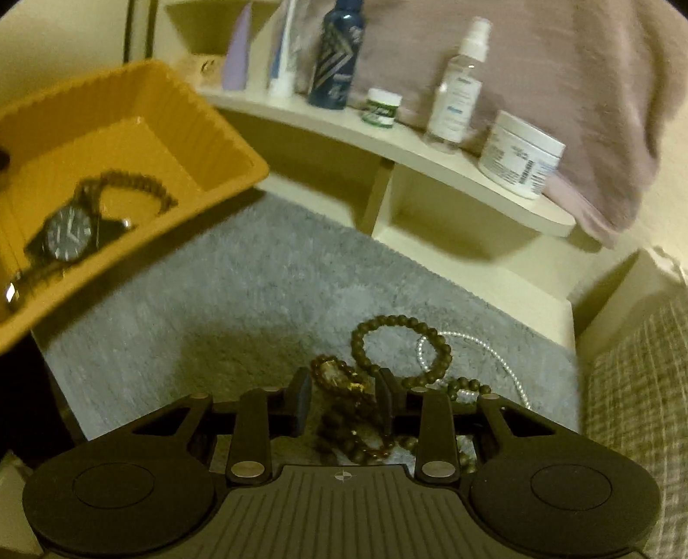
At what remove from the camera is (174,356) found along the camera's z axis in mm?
165

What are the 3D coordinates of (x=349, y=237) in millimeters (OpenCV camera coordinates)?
(5, -37, 286)

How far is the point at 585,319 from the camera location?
0.323m

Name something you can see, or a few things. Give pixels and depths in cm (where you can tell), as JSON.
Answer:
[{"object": "white jar", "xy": [517, 154], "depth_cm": 20.5}, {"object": "amber bead bracelet", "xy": [339, 380]}, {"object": "dark bead bracelet", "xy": [400, 345]}, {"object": "checked cushion", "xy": [639, 414]}, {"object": "grey mat", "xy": [239, 301], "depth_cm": 20.8}, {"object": "spray bottle", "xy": [461, 88], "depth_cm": 21.6}]

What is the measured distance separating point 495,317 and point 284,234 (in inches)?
7.56

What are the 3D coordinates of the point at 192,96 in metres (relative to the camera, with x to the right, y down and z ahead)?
(-0.147, -0.182, 0.256)

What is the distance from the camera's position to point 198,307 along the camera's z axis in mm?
196

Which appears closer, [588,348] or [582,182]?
[582,182]

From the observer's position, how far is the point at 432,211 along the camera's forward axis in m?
0.342

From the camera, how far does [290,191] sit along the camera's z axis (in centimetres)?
34.5

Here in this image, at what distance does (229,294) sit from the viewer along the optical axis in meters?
0.210

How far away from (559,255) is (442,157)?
17.1 centimetres

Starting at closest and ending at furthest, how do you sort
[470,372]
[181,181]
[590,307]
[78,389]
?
[78,389] → [470,372] → [181,181] → [590,307]

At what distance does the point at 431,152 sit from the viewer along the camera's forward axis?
9.67 inches

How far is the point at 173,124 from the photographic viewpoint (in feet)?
0.891

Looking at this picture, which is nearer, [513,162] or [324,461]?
[324,461]

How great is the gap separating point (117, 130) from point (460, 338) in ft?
1.268

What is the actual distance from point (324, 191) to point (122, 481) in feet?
1.143
